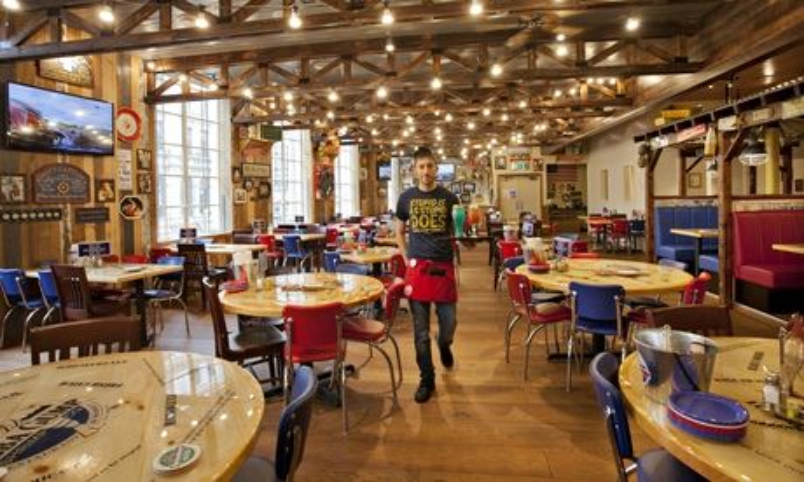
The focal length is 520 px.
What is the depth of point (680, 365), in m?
1.50
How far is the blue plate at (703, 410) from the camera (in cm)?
136.5
